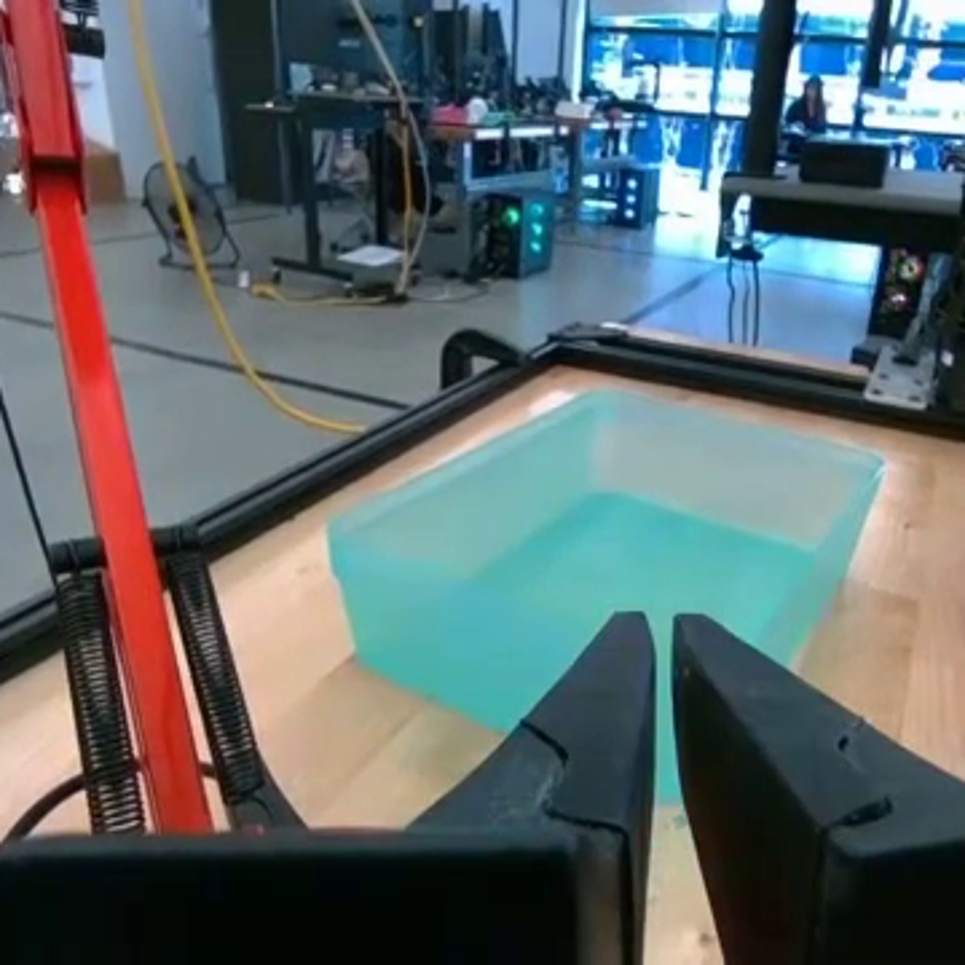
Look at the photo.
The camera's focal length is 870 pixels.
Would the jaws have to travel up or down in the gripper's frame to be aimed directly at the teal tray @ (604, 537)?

down

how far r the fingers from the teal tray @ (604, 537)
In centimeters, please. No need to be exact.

41

